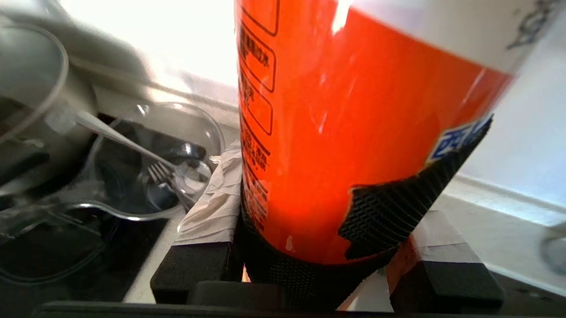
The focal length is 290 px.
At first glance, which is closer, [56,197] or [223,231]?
[223,231]

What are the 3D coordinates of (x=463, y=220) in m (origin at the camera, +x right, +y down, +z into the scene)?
(0.264, 0.084, 0.424)

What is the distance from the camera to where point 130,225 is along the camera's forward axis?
36.9cm

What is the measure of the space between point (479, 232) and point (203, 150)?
410mm

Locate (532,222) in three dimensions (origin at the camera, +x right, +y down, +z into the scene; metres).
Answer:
(0.369, 0.088, 0.425)

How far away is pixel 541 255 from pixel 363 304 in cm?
26.9

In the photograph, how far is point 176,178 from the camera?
0.367 meters

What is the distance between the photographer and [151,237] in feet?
1.204

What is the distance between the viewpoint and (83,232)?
0.359 meters

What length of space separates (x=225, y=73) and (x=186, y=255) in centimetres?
34.8

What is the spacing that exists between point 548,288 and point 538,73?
1.009 feet

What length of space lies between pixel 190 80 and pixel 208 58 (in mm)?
57

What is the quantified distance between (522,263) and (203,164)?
457mm

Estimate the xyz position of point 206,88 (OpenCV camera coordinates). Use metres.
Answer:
(-0.111, -0.107, 0.414)

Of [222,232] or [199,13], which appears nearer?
[222,232]

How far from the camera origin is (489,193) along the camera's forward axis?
41.1cm

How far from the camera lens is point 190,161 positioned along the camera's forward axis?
0.377m

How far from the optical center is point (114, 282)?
337mm

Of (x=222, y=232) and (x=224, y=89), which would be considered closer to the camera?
(x=222, y=232)

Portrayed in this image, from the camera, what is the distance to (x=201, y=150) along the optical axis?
0.386 meters

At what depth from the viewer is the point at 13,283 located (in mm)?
328
